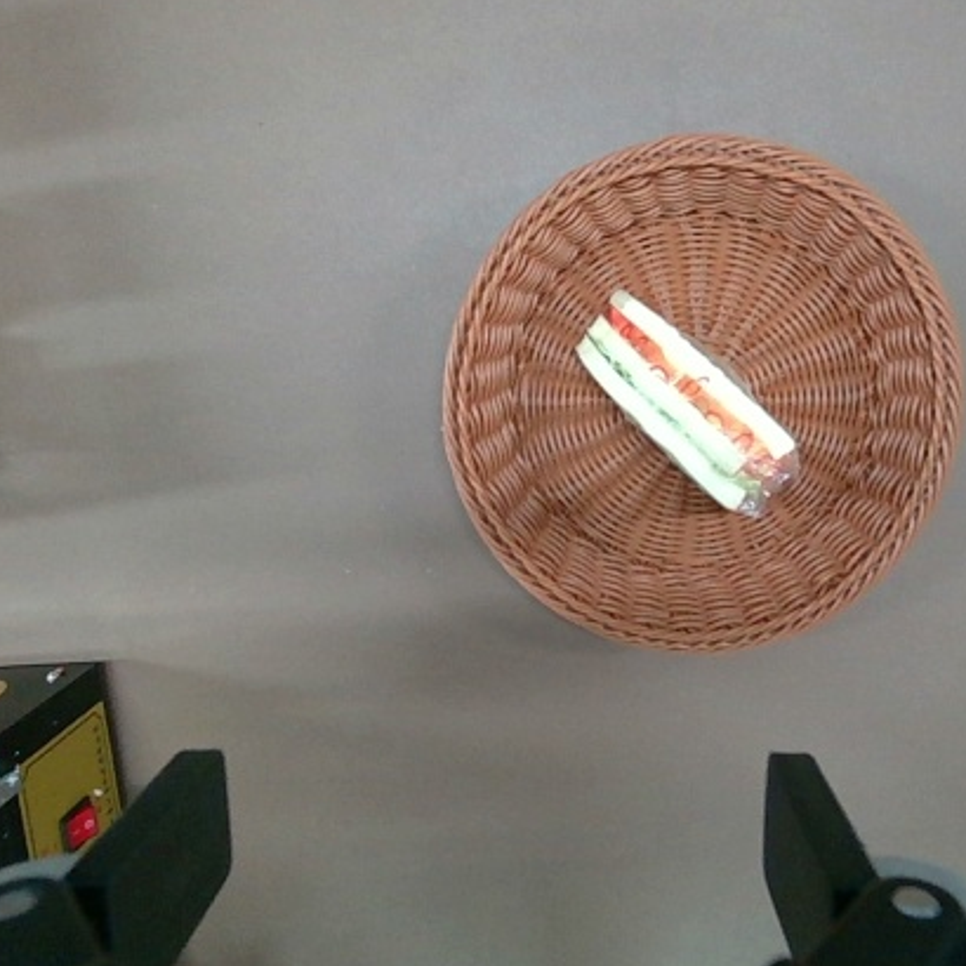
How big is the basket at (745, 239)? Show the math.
Physical span ~ 28.9 cm
Edges: (446, 393), (960, 393)
Span in the image = 960 - 446 = 514 px
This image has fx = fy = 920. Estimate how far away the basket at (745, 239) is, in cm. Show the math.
Depth = focal length * physical span / span in the image = 920 * 28.9 / 514 = 51.7 cm
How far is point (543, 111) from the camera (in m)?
0.543
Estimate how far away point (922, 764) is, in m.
0.610
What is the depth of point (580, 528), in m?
0.572
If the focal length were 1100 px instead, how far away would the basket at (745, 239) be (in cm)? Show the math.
Depth = focal length * physical span / span in the image = 1100 * 28.9 / 514 = 61.8 cm
